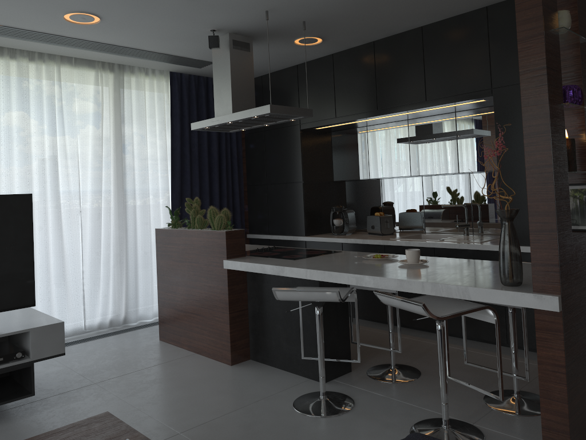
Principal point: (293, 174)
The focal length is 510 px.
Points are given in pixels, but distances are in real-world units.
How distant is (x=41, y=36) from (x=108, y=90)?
3.18 feet

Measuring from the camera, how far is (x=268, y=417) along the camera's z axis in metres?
2.76

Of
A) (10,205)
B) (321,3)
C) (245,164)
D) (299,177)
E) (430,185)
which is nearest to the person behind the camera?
(10,205)

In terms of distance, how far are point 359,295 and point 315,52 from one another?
2343 millimetres

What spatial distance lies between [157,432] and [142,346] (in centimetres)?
164

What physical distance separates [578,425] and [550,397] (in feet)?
0.59

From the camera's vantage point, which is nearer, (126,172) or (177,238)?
(177,238)

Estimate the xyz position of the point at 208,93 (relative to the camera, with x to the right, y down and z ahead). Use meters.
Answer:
(-0.96, -0.92, 5.71)

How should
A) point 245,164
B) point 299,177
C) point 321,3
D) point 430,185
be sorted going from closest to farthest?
point 321,3 < point 430,185 < point 299,177 < point 245,164

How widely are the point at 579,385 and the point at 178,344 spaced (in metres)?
3.00

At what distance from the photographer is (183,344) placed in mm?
4079

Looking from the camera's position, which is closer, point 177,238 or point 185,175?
point 177,238

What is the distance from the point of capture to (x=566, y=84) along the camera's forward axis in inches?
95.2

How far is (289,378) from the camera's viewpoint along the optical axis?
3331mm

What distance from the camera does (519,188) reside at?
3.64 metres

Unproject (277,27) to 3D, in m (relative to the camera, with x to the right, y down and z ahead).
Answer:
(-0.13, -1.19, 4.07)

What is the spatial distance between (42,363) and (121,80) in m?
2.64

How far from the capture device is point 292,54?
488cm

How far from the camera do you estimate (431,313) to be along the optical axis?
2.24 metres

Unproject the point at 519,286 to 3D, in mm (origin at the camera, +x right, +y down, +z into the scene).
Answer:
(997, 492, 2226)

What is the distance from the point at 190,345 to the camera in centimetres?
401

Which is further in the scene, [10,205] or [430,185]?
[430,185]

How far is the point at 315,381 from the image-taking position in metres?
3.26
